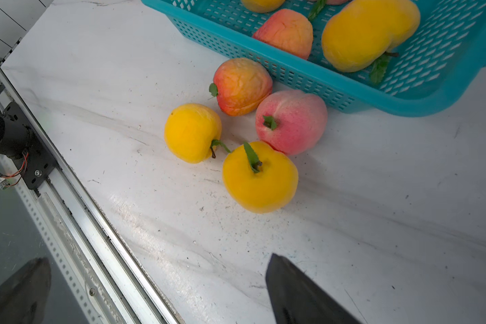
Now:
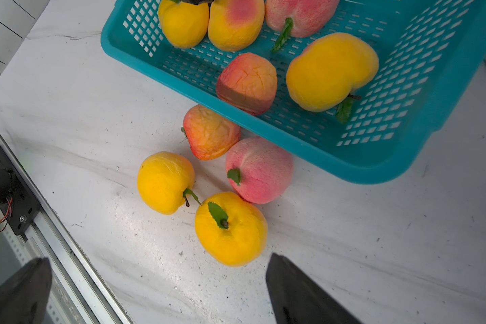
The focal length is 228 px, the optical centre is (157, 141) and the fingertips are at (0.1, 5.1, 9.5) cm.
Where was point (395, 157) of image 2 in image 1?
[442, 92]
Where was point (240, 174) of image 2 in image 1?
[274, 120]
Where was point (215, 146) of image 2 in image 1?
[247, 98]
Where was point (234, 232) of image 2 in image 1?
[266, 175]
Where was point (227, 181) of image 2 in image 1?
[255, 136]
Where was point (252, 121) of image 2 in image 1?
[296, 60]
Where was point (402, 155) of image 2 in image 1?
[450, 90]
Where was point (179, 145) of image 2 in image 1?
[206, 101]
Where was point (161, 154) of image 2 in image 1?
[191, 104]
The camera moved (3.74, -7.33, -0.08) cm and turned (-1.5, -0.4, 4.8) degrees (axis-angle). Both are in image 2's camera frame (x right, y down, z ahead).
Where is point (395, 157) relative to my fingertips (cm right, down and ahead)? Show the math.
Same point in image 1: (442, 92)
Lens distortion: small
Without the rotation = (442, 92) rotated by (1.5, 0.4, -4.8) degrees = (443, 61)
Disparity in y = 61 − 157 = -96 px
Pixels from centre = 61 − 141 = -80 px
Depth = (focal length × move down − pixels from centre × move ahead) / disparity = (228 × (-7.33) − (-80) × (-0.08)) / (-96) = (-1671.24 − 6.4) / (-96) = -1677.64 / (-96) = 17.5 cm
Right of the camera = (x − centre x) × depth / focal length = (395 − 157) × 17.5 / 228 = 18.3 cm
Down from the camera = (y − centre y) × depth / focal length = (157 − 141) × 17.5 / 228 = 1.2 cm
From the fingertips = (right, down, depth) − fingertips = (18.3, 1.2, 17.5) − (0.1, 5.1, 9.5) = (18.2, -3.9, 8.0) cm
Would closing now pinch that exact spot? no
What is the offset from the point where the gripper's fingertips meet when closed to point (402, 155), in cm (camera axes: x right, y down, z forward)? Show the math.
Same point in image 1: (450, 90)
Lens distortion: small
Without the rotation = (450, 90) rotated by (1.5, 0.4, -4.8) degrees = (451, 58)
Disparity in y = 58 − 155 = -97 px
Pixels from centre = 58 − 141 = -83 px
Depth = (focal length × move down − pixels from centre × move ahead) / disparity = (228 × (-7.33) − (-83) × (-0.08)) / (-97) = (-1671.24 − 6.64) / (-97) = -1677.88 / (-97) = 17.3 cm
Right of the camera = (x − centre x) × depth / focal length = (402 − 157) × 17.3 / 228 = 18.6 cm
Down from the camera = (y − centre y) × depth / focal length = (155 − 141) × 17.3 / 228 = 1.1 cm
From the fingertips = (right, down, depth) − fingertips = (18.6, 1.1, 17.3) − (0.1, 5.1, 9.5) = (18.5, -4.0, 7.8) cm
Would closing now pinch that exact spot? no
